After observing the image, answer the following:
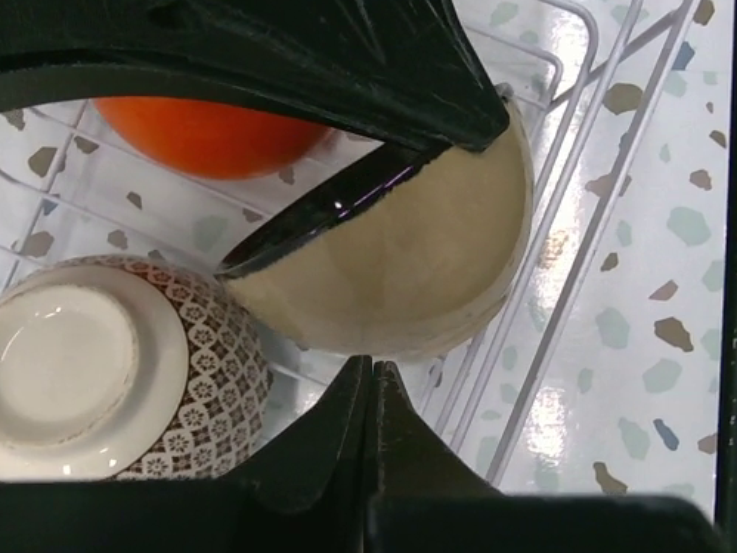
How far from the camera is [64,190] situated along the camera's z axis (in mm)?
286

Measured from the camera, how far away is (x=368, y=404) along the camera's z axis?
0.11 metres

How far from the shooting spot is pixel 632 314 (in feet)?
0.84

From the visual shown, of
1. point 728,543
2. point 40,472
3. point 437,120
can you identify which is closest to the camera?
point 437,120

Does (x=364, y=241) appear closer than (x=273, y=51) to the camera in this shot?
No

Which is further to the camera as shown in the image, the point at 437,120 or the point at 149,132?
the point at 149,132

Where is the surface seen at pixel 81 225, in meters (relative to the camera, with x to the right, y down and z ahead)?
(-0.137, -0.025, 0.285)

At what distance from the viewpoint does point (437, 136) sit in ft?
0.46

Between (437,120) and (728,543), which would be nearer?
(437,120)

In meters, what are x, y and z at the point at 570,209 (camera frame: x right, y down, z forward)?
(0.093, -0.031, 0.260)

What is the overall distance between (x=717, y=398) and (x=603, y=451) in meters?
0.06

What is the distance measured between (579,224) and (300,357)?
143mm

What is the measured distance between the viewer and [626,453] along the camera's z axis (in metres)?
0.26

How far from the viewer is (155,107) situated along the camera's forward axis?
20.2 centimetres

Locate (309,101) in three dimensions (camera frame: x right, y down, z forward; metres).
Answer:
(-0.013, -0.039, 0.131)

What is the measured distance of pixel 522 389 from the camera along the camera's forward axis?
0.855 feet

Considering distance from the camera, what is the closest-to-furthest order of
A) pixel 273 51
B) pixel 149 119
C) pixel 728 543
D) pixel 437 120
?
pixel 273 51 → pixel 437 120 → pixel 149 119 → pixel 728 543

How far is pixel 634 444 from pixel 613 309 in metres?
0.06

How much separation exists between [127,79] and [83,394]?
0.11 metres

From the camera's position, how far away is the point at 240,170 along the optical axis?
237 mm

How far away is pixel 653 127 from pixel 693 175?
0.03m

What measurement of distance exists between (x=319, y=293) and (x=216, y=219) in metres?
0.15

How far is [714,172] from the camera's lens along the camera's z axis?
25.3cm
